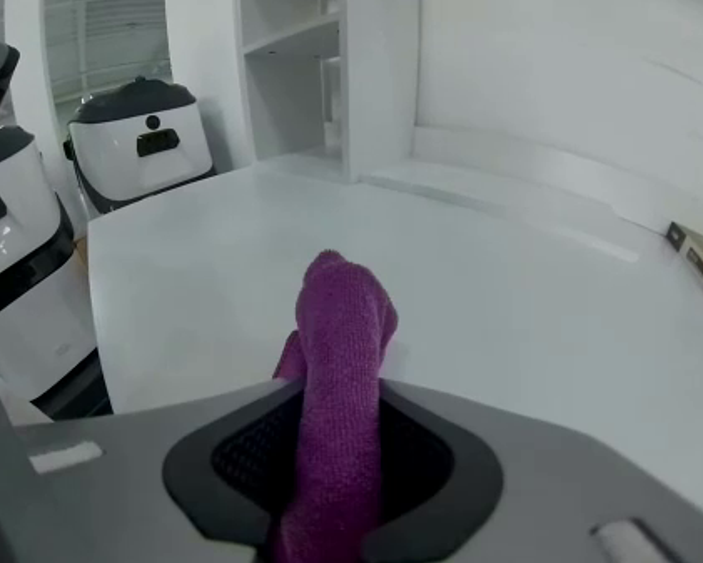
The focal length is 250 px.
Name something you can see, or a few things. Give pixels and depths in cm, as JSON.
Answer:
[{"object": "purple cloth", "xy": [344, 336], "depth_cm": 9.0}]

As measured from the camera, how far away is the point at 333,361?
86mm

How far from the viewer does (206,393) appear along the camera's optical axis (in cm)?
12.2

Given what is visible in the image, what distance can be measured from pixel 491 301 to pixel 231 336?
18.7 cm

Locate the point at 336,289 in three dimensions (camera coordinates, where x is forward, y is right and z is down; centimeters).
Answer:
(9.7, -0.6, 0.3)

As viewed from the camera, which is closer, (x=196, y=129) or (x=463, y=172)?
(x=463, y=172)

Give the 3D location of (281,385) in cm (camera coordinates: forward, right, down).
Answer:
(9.6, -2.7, 4.1)

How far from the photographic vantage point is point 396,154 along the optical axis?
46.1 cm

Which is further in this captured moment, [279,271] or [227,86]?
[227,86]

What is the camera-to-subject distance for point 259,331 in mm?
159

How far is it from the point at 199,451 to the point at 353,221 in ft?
0.860

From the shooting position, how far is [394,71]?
1.148ft

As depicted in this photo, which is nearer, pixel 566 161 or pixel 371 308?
pixel 371 308

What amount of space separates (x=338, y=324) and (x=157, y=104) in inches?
43.26

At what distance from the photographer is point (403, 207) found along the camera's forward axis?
1.029 feet

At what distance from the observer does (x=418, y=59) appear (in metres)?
0.388

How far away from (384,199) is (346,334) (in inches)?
11.19

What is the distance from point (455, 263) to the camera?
21.8cm
